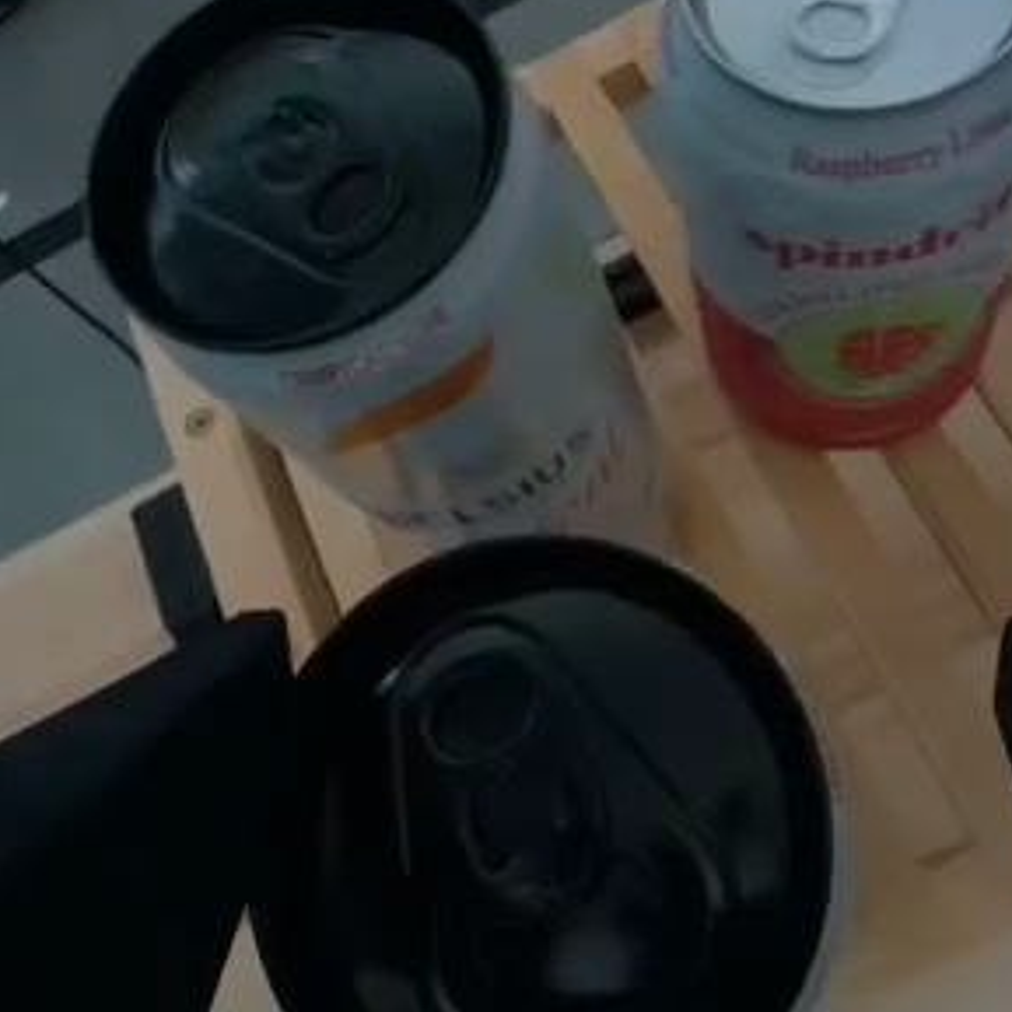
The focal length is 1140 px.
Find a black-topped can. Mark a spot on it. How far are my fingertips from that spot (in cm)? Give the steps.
Where the fingertips would meet: pixel (662, 677), depth ≈ 11.0 cm
Black-topped can: pixel (551, 838), depth ≈ 10.0 cm
Forward = object depth − fingertip depth = 10.0 − 11.0 = -1.0 cm
Right of the fingertips ≈ -1.1 cm
Down from the fingertips ≈ 1.3 cm
Straight-line distance = √(forward² + right² + down²) = √((-1.0)² + (-1.1)² + 1.3²) = 2.0 cm
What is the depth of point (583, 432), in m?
0.17
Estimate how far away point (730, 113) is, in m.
0.16
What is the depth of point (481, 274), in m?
0.13
